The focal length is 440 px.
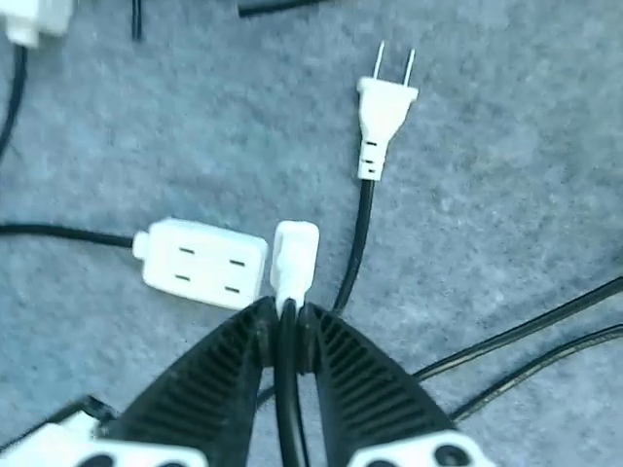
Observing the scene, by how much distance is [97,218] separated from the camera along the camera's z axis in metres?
0.201

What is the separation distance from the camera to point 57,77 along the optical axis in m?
0.189

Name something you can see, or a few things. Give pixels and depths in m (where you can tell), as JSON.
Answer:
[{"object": "grey carpet", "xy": [506, 195], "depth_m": 0.185}, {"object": "black cord", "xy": [285, 380]}, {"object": "white outlet block", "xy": [200, 266], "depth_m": 0.183}, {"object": "white plug", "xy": [293, 255]}]

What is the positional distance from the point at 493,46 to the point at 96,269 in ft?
0.648

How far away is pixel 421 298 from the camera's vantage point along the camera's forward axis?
7.74 inches

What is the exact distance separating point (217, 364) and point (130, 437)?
0.024 m

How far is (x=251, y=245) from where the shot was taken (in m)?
0.181

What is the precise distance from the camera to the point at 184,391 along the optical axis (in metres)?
0.091

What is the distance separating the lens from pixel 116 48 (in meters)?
0.185

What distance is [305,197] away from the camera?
193 millimetres

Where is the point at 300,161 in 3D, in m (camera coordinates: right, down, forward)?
(-0.009, -0.031, 0.190)

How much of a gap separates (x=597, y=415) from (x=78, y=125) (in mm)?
267

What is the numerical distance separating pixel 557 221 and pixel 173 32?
179 mm

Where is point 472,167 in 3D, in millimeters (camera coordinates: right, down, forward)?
(63, -28, 184)

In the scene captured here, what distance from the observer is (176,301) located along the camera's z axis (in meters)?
0.206
